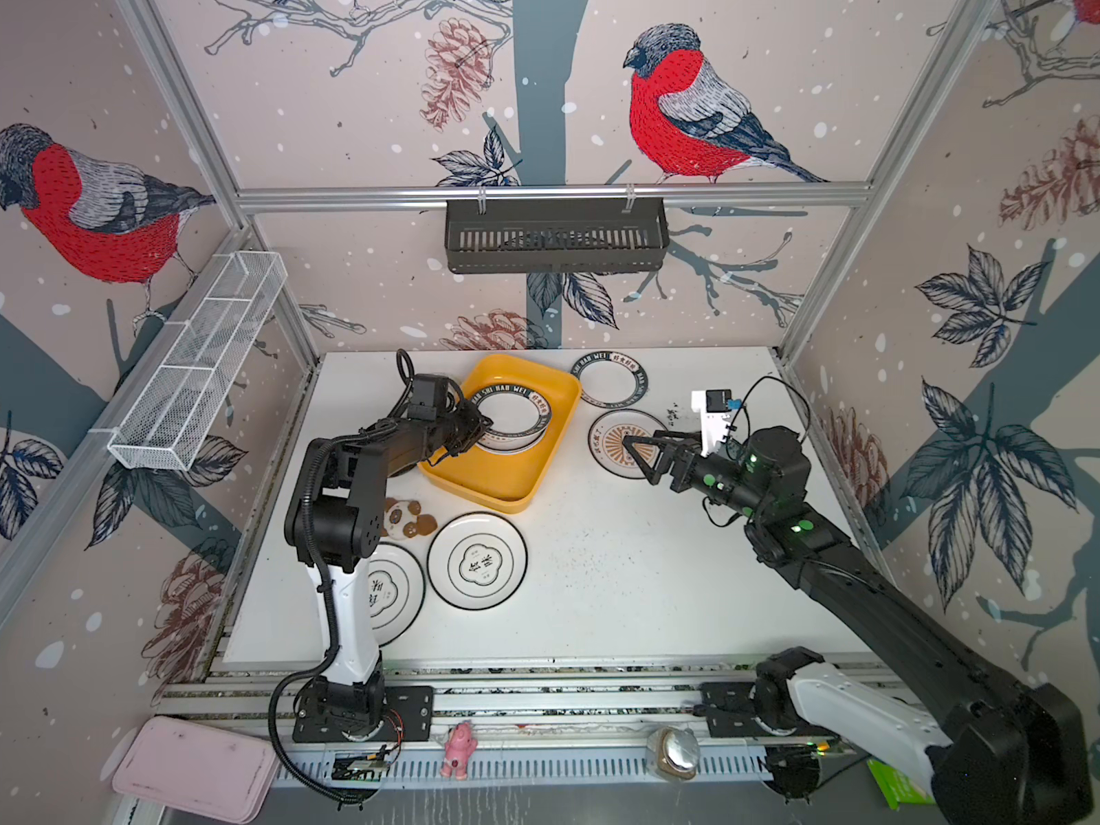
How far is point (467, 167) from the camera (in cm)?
93.2
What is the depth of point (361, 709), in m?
0.644
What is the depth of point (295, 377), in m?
1.230
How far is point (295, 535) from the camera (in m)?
0.547
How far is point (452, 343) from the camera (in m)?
1.251
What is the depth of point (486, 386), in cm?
112.4
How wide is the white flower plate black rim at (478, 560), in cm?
17.3
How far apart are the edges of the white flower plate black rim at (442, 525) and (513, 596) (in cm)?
18.1
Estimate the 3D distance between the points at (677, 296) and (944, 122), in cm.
52.0
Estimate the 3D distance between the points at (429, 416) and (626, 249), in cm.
48.0
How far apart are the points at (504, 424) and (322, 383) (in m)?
0.485
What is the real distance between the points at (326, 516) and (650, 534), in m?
0.612
